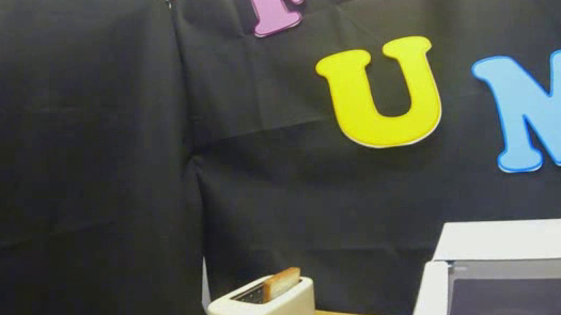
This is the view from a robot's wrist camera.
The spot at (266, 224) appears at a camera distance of 0.938 m.
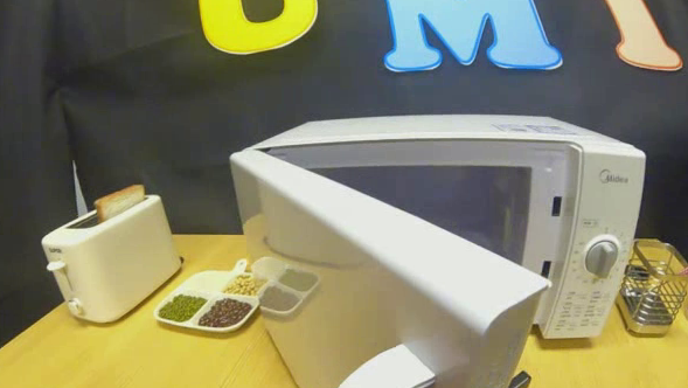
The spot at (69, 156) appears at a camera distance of 0.811 m.
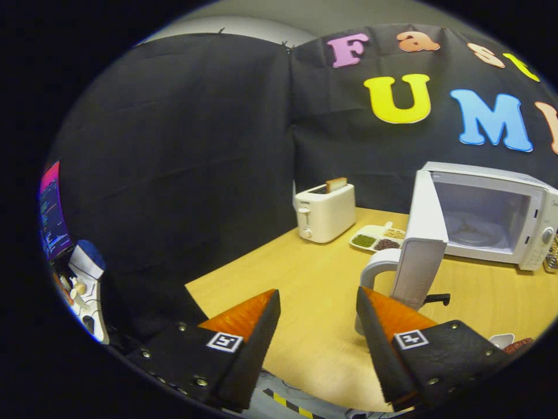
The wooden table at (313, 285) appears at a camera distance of 0.387 m.
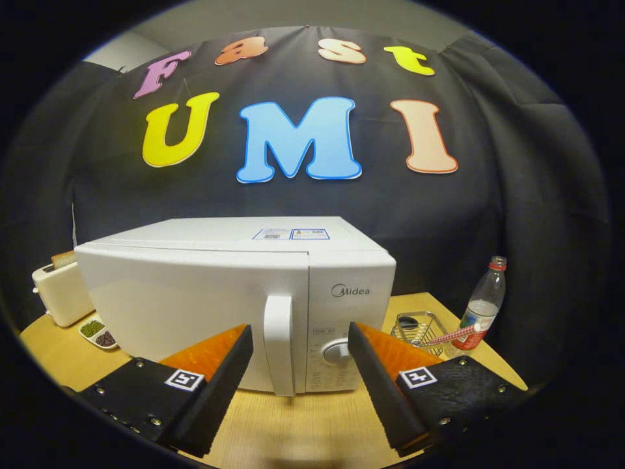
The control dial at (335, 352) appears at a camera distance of 0.165 m.
